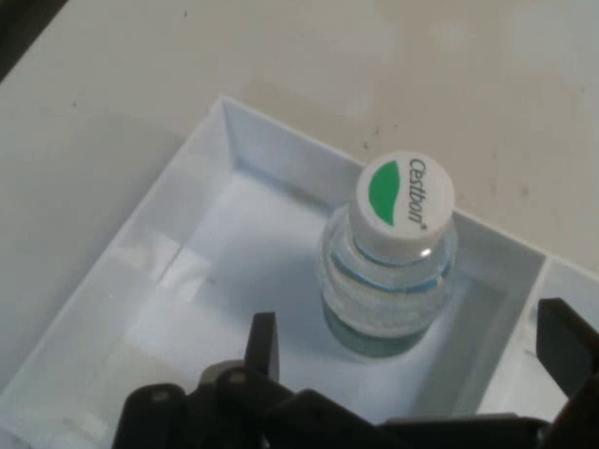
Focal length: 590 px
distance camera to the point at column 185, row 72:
0.44 m
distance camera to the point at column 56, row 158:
0.41 m
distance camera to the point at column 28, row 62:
0.44 m
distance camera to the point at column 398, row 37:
0.44 m
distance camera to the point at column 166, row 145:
0.41 m
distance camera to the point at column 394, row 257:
0.20 m
